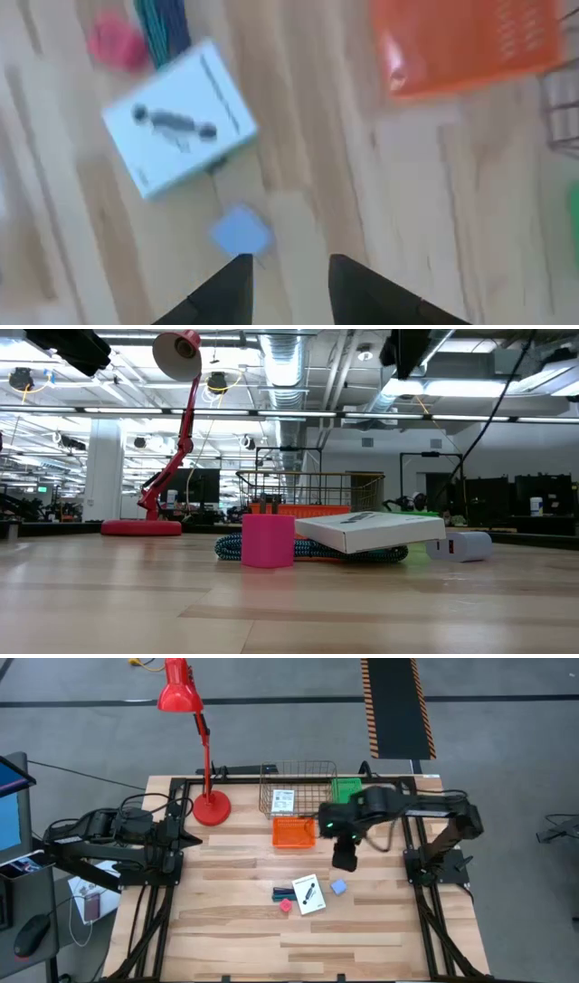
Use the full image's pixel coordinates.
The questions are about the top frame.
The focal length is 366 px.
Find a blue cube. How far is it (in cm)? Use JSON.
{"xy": [241, 232], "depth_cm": 31.4}
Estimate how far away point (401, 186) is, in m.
0.315
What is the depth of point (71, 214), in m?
0.362
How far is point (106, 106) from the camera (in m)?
0.340
